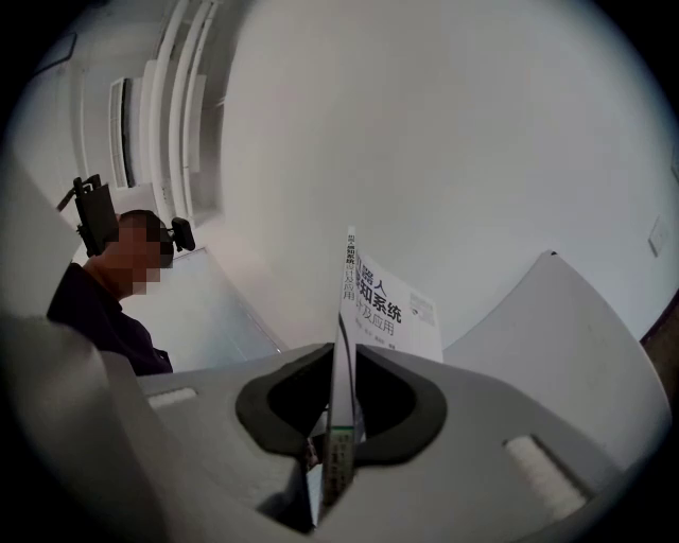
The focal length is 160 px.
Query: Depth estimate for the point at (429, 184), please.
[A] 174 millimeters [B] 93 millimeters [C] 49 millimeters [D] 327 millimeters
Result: D
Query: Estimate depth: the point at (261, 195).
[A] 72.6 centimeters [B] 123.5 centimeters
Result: A
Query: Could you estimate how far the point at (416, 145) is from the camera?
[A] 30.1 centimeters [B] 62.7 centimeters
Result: A
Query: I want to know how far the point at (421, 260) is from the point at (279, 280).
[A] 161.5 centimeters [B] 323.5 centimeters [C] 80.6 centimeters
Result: C
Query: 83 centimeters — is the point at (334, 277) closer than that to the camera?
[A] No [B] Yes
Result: B
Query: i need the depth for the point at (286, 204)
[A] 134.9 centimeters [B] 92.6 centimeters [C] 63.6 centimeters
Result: C
